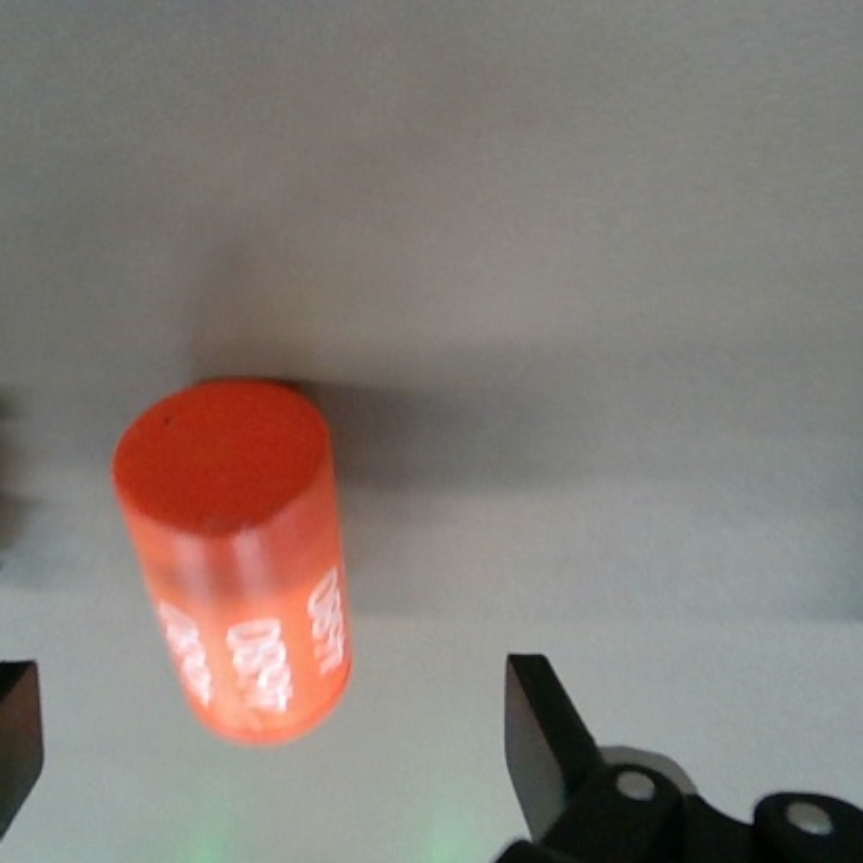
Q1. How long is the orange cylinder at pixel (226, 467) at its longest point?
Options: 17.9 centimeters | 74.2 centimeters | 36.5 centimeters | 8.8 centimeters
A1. 8.8 centimeters

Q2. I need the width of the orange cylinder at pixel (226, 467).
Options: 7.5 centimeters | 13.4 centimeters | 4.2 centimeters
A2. 4.2 centimeters

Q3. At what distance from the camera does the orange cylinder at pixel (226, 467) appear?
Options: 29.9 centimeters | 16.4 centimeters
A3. 16.4 centimeters

